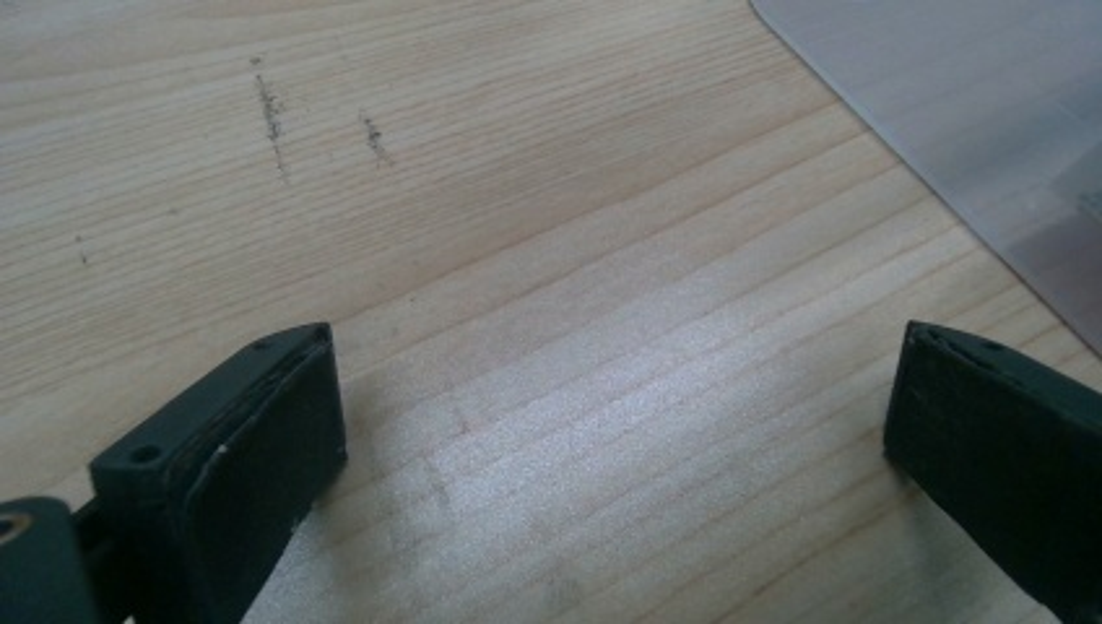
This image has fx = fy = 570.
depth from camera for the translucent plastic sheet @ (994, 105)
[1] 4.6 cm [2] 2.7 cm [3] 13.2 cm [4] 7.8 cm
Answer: 3
